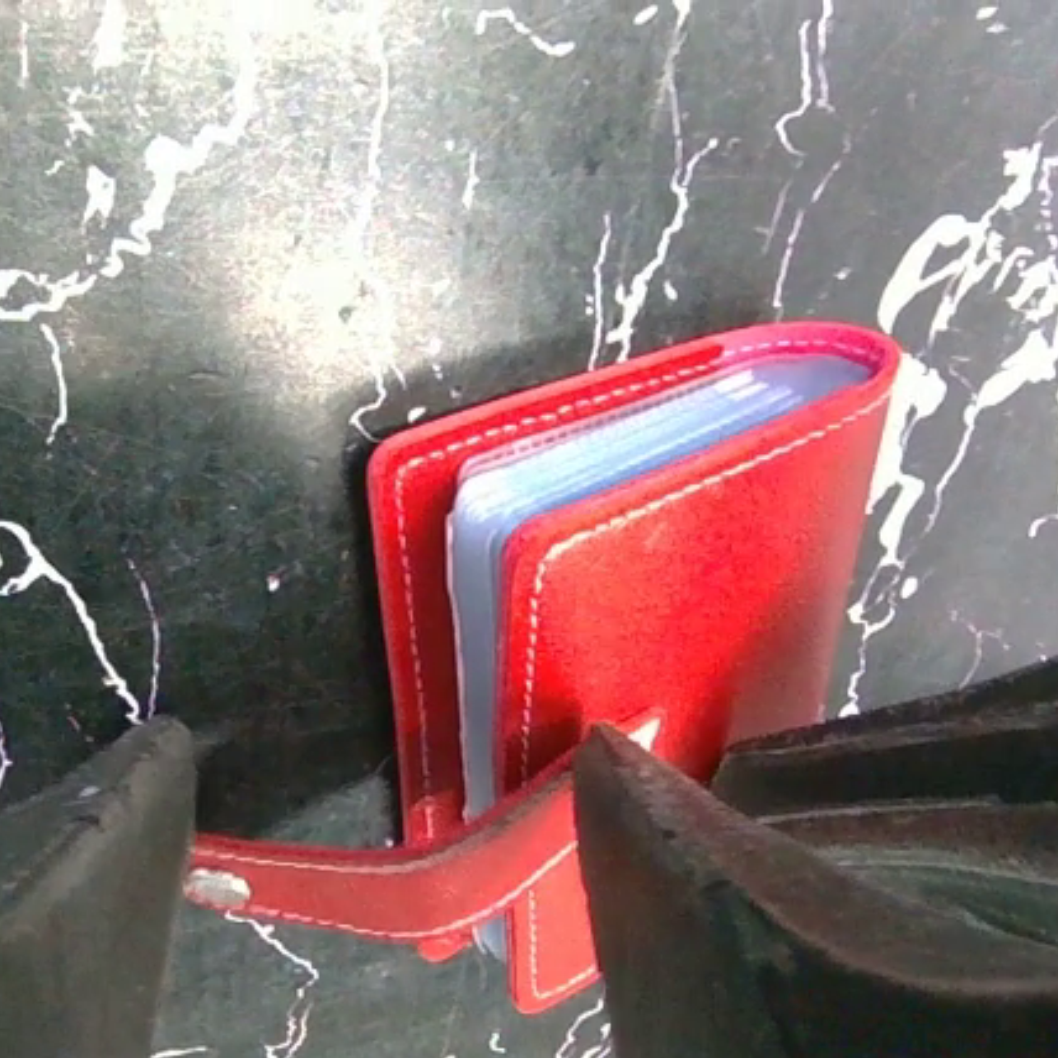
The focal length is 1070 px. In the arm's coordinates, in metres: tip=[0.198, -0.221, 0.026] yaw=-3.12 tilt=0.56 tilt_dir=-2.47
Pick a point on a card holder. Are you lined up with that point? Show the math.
Card holder: at (678, 579)
Spot straight below the gripper: (341, 685)
Offset right in the picture ≈ 0.039 m
Offset up in the picture ≈ 0.020 m
Picture right, in the arm's axes = (cos(yaw), sin(yaw)) = (cos(-3.12), sin(-3.12)) = (-1.000, -0.022)
Picture up, in the arm's axes = (-sin(yaw), cos(yaw)) = (0.022, -1.000)
Move = offset right · picture right + offset up · picture up = 0.039 · (-1.000, -0.022) + 0.020 · (0.022, -1.000) = (-0.039, -0.021) m
New position = tip + move = (0.198, -0.221) + (-0.039, -0.021) = (0.159, -0.242) m
Length of the move = √((-0.039)² + (-0.021)²) = 0.044 m
Lined up (within 0.02 m)? 0.044 ≥ 0.02, so no
